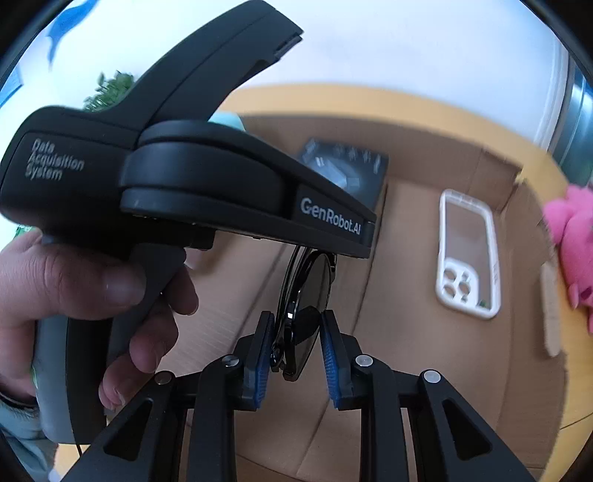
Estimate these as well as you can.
Question: Is pixel (362, 77) at a shallower depth than pixel (319, 349)?
Answer: No

Question: depth of pixel (448, 105)
Answer: About 44.0 cm

Question: which is nearer, pixel (453, 364) or pixel (377, 429)
Answer: Pixel (377, 429)

Question: Depth of pixel (318, 390) from the viewer?
Answer: About 15.2 cm

Question: Calculate the distance from pixel (361, 293) to pixel (377, 429).
Answer: About 15.1 cm

Question: Work out how far pixel (361, 293) is from the camera's viewpoint.
Answer: About 18.9 cm

Question: What's the spatial distance between pixel (318, 390) and pixel (448, 105)?
Answer: About 75.1 cm

